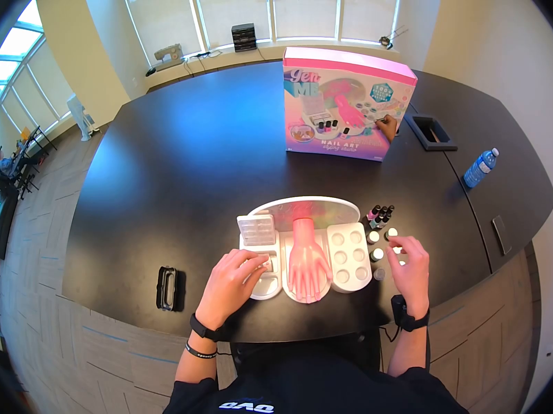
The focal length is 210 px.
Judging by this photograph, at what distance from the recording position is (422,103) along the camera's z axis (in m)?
0.820

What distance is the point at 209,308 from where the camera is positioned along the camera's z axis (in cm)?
31.4

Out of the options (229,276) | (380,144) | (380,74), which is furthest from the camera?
(380,144)

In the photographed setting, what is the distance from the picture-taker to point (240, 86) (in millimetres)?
1600

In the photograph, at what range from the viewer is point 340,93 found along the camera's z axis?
428 millimetres

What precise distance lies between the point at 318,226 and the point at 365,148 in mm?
288

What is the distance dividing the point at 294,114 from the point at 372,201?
1.071ft

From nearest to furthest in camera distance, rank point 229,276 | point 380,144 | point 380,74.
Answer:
1. point 229,276
2. point 380,74
3. point 380,144

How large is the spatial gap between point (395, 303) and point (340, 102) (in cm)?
46.9

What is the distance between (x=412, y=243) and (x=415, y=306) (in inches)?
4.75

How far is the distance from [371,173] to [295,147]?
0.252 meters

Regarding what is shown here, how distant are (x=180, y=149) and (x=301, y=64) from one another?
1873mm

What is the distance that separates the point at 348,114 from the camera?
0.477 m

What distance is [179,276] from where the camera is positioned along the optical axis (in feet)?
1.581

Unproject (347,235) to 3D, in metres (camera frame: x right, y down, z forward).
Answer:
(0.162, 0.065, 0.462)

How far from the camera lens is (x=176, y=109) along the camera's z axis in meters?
1.681

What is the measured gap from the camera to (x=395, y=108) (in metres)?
0.427

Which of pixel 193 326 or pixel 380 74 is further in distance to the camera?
pixel 380 74

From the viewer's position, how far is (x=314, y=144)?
0.597 m

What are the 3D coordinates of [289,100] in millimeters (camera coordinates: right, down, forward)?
(31, -259, 470)

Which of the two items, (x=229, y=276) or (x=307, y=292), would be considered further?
(x=307, y=292)

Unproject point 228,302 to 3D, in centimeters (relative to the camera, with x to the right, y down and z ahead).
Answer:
(-7.8, 15.6, 31.6)
